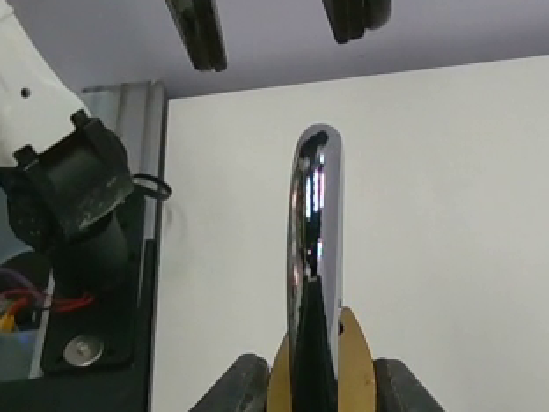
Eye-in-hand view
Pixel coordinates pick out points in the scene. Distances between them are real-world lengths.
The vector from point (95, 120) to point (199, 127) has a length of 25.4 centimeters.
Between point (301, 314) and point (95, 120), the object deeper in the scene is point (95, 120).
Depth-wise, of point (145, 122) and point (314, 224), the nearer is point (314, 224).
The distance between the lens and point (347, 389) is 10.6 centimeters.
The photo places point (138, 338) at a depth of 53.5 centimeters.
The camera depth at point (199, 127) is 75.1 centimeters.
A straight line from point (145, 122) to point (347, 389) would be 67.5 centimeters long.
The segment joining point (301, 314) and point (138, 338) has a length of 46.4 centimeters.
